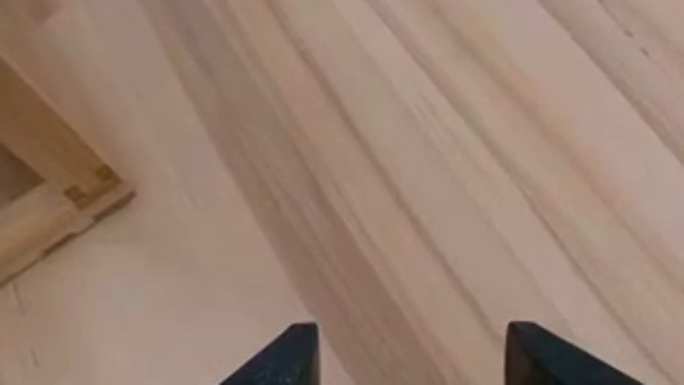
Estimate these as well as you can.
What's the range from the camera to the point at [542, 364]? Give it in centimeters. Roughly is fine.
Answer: The camera is 9 cm from the point at [542, 364].
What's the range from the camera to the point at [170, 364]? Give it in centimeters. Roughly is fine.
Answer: The camera is 25 cm from the point at [170, 364].
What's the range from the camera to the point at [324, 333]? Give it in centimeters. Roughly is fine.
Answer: The camera is 25 cm from the point at [324, 333].
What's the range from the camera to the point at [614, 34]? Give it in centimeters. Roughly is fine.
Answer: The camera is 29 cm from the point at [614, 34].
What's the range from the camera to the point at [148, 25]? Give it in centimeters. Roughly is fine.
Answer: The camera is 32 cm from the point at [148, 25].
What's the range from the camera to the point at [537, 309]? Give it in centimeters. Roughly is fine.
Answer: The camera is 24 cm from the point at [537, 309].
